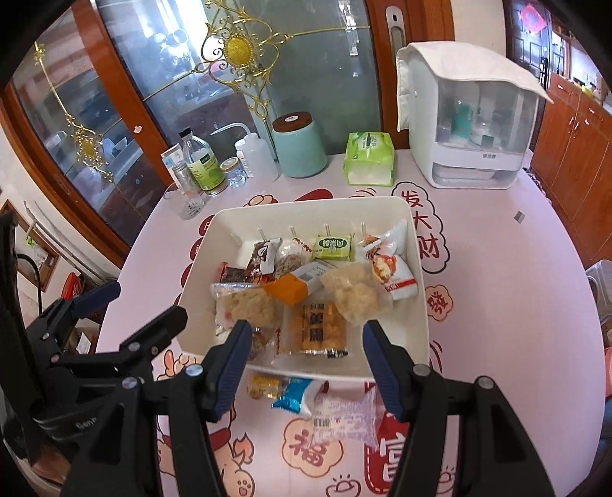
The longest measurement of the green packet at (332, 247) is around 62 mm.
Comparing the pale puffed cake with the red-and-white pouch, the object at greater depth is the pale puffed cake.
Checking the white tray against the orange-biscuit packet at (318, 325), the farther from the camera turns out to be the orange-biscuit packet.
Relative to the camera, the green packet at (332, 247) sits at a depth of 370 mm.
